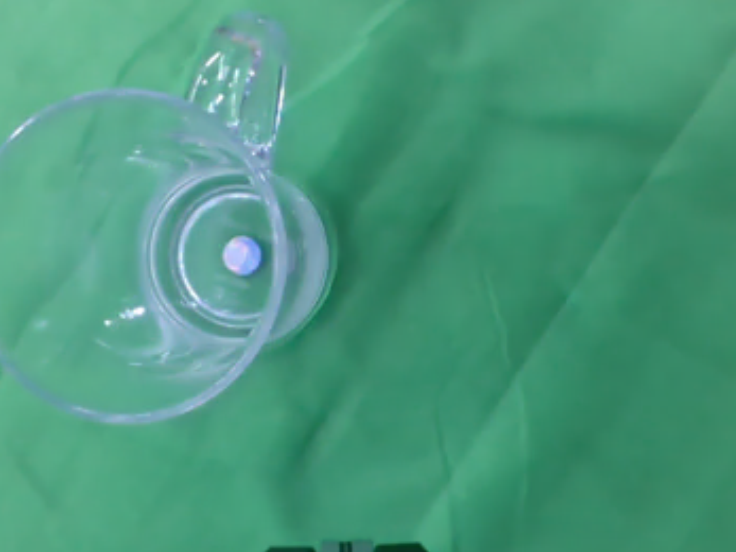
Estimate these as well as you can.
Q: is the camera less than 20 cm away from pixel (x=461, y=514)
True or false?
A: false
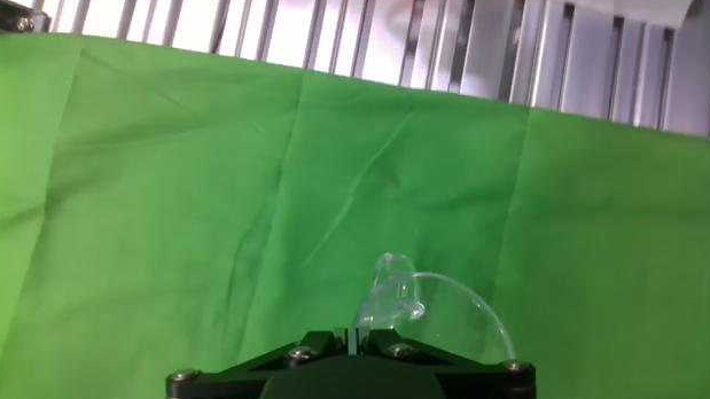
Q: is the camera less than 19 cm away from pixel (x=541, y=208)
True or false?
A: false
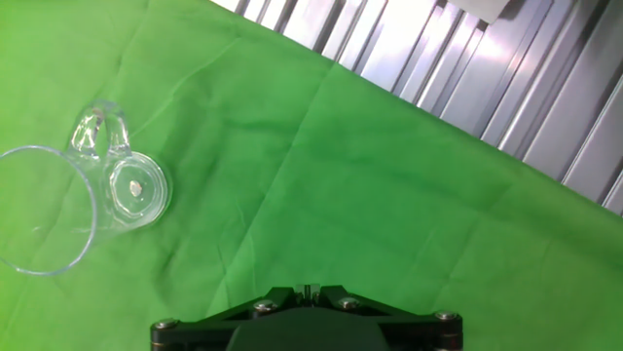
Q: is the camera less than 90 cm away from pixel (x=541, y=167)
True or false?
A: true
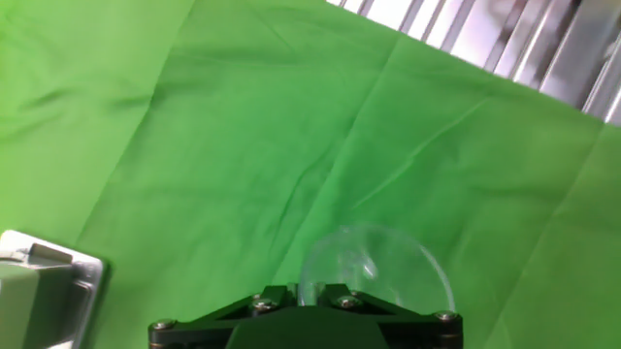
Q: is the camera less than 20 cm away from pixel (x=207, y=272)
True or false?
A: false
